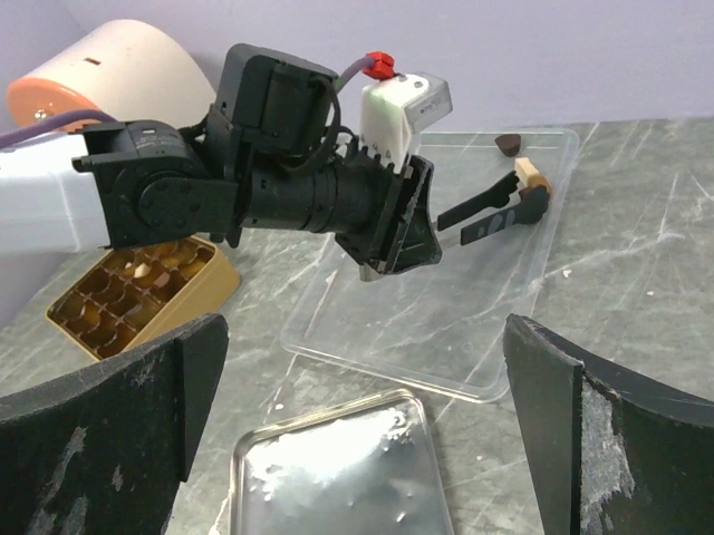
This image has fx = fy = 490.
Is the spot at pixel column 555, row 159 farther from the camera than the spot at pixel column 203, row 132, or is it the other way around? spot at pixel column 555, row 159
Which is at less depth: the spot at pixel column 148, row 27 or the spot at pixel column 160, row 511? spot at pixel column 160, row 511
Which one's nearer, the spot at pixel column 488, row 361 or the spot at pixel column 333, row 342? spot at pixel column 488, row 361
